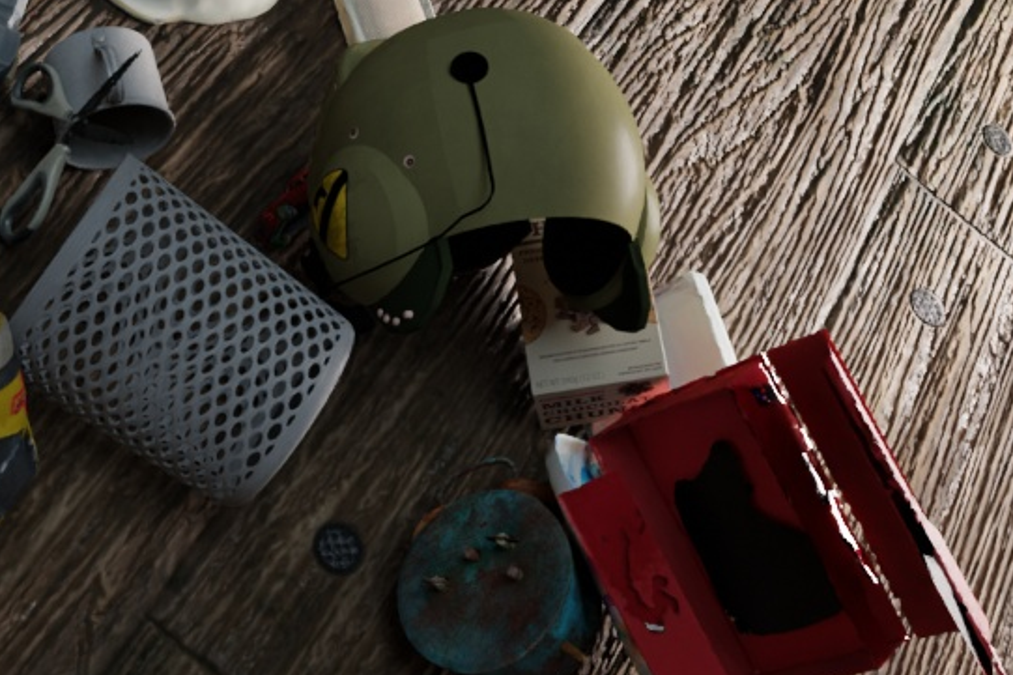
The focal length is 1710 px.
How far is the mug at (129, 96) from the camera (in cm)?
118.0
